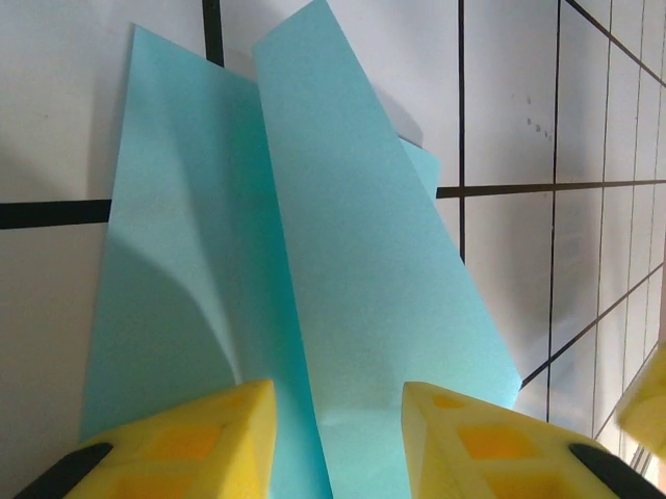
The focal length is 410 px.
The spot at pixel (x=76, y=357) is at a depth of 7.1 centimetres.
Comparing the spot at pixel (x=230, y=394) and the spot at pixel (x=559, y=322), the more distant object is the spot at pixel (x=559, y=322).
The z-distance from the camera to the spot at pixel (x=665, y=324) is 52.6 centimetres.
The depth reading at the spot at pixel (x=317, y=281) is 9.3 centimetres.
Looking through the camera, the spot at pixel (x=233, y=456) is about 6.1 centimetres away.
